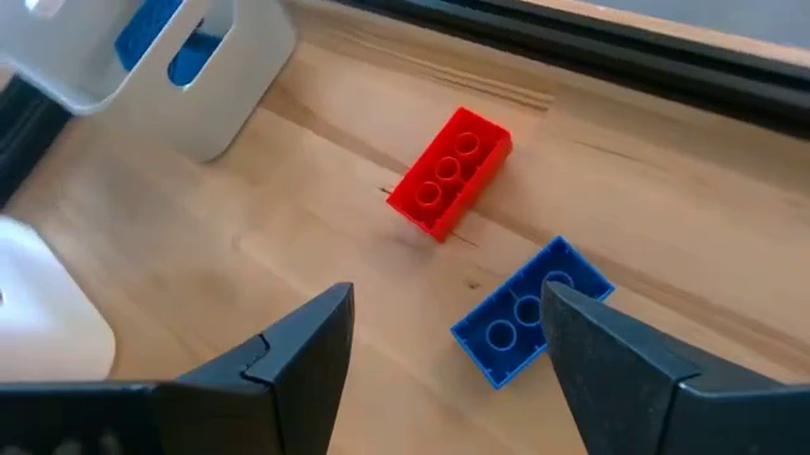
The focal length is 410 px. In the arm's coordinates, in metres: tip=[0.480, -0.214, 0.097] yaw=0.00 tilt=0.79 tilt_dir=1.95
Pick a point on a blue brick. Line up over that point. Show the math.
Blue brick: at (529, 310)
Where the gripper would land: (498, 330)
Gap right in the picture ≈ 0.013 m
Gap up in the picture ≈ 0.009 m
Picture right, in the arm's axes = (cos(yaw), sin(yaw)) = (cos(0.00), sin(0.00)) = (1.000, 0.000)
Picture up, in the arm's axes = (-sin(yaw), cos(yaw)) = (0.000, 1.000)
Move = gap right * picture right + gap up * picture up = 0.013 * (1.000, 0.000) + 0.009 * (0.000, 1.000) = (0.013, 0.009) m
New position = tip + move = (0.480, -0.214) + (0.013, 0.009) = (0.493, -0.205) m
Length of the move = sqrt(0.013^2 + 0.009^2) = 0.016 m
Lined up before the move (within 0.02 m)? 0.016 < 0.02, so yes
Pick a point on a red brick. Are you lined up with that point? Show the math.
Red brick: at (448, 169)
Where the gripper would land: (498, 330)
Gap right in the picture ≈ -0.020 m
Gap up in the picture ≈ 0.081 m
Picture right, in the arm's axes = (cos(yaw), sin(yaw)) = (cos(0.00), sin(0.00)) = (1.000, 0.000)
Picture up, in the arm's axes = (-sin(yaw), cos(yaw)) = (0.000, 1.000)
Move = gap right * picture right + gap up * picture up = -0.020 * (1.000, 0.000) + 0.081 * (0.000, 1.000) = (-0.020, 0.081) m
New position = tip + move = (0.480, -0.214) + (-0.020, 0.081) = (0.460, -0.133) m
Length of the move = sqrt((-0.020)^2 + 0.081^2) = 0.083 m
Lined up (within 0.02 m)? 0.083 >= 0.02, so no
